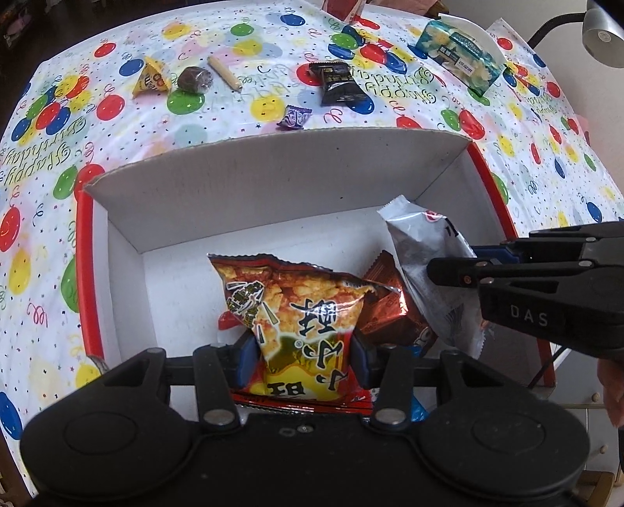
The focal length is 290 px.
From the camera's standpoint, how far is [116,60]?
28.3 centimetres

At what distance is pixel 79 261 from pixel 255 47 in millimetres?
376

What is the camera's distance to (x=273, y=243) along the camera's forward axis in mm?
246

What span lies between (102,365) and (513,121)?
650mm

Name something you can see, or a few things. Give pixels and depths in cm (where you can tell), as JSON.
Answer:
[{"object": "shiny reddish-brown wrapper", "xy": [385, 300]}, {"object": "open white cardboard box", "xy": [272, 183], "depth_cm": 19.4}, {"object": "yellow triangular pack", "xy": [150, 78], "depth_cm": 25.0}, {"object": "tan stick", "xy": [225, 73], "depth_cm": 29.0}, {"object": "small purple candy", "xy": [295, 116], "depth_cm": 28.8}, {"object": "black packet", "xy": [339, 84], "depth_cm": 29.2}]

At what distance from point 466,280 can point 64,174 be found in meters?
0.379

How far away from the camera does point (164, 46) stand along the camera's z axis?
11.93 inches

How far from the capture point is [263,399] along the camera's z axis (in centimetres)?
14.4

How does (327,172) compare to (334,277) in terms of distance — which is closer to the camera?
(334,277)

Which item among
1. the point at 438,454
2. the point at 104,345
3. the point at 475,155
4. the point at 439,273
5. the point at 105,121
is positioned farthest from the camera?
the point at 105,121

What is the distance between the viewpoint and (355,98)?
0.303 metres

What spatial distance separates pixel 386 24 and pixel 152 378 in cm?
65.9

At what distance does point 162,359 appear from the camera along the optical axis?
0.085 meters

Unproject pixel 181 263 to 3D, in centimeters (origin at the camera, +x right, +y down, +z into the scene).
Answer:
(-10.5, -0.1, 22.7)

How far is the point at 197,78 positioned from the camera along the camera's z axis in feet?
0.862

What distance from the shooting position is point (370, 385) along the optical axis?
10.5 cm

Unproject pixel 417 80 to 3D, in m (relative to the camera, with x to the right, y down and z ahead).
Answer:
(0.172, -0.286, 0.362)

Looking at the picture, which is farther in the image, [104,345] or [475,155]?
[475,155]
